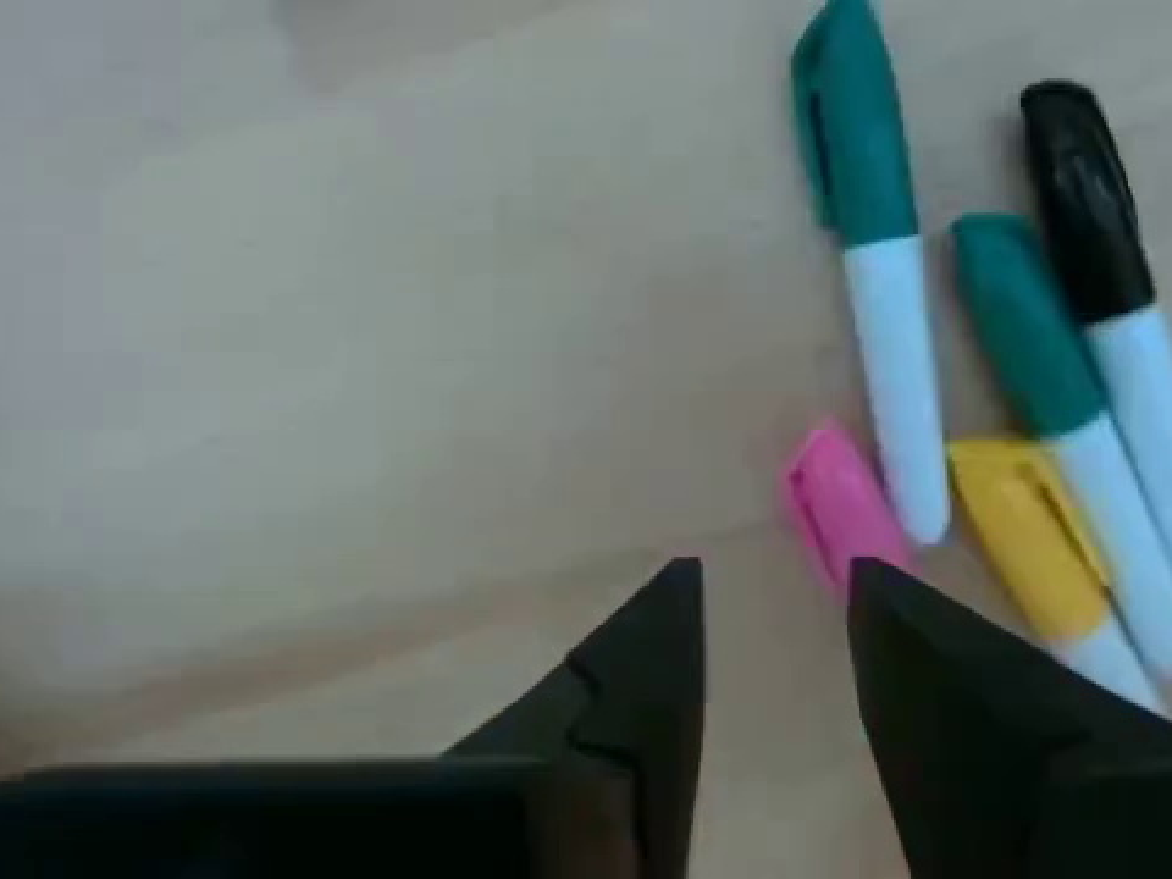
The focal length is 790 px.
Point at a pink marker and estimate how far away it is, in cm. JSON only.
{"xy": [831, 504], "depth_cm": 14.3}
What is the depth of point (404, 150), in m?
0.14
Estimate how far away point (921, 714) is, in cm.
7.8
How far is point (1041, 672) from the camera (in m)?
0.07
